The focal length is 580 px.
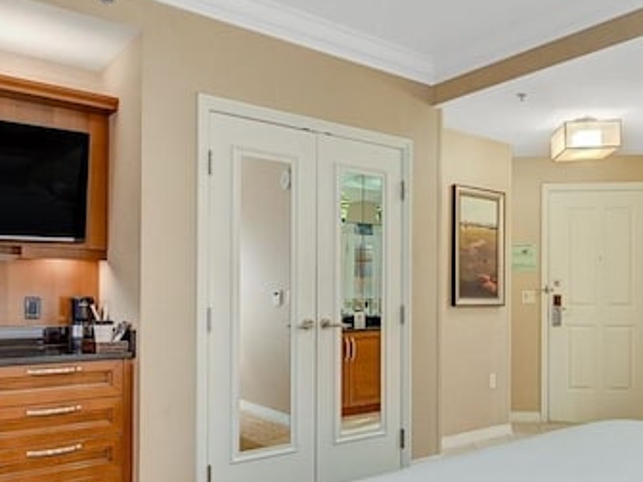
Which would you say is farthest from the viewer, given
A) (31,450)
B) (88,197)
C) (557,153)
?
(557,153)

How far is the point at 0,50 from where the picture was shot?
3304 mm

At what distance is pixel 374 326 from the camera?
3677mm

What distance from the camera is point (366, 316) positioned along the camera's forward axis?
365 cm

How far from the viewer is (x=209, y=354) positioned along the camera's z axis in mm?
3038

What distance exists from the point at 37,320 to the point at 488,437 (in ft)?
11.3

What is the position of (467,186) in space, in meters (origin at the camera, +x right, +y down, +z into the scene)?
(1.22, -0.44, 4.77)

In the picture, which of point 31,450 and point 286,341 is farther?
point 286,341

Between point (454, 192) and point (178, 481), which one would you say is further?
point (454, 192)

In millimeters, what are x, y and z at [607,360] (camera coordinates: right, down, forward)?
(2622, 1094, 5073)

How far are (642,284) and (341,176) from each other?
10.7 ft

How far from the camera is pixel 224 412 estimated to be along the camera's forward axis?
3.06 metres

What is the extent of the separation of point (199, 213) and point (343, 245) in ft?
3.04

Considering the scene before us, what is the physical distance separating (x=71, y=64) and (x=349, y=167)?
1.65m

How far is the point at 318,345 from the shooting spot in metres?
3.43

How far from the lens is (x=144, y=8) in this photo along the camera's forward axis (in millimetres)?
2983

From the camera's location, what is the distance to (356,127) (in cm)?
366

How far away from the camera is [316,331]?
3.43 m

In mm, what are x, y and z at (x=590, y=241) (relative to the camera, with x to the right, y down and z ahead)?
(2496, 13, 5235)

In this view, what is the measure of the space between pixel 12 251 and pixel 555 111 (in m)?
3.55

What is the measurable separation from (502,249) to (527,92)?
159 centimetres

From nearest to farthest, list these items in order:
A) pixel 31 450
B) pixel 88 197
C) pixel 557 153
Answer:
pixel 31 450 → pixel 88 197 → pixel 557 153

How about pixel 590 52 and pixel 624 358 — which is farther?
pixel 624 358
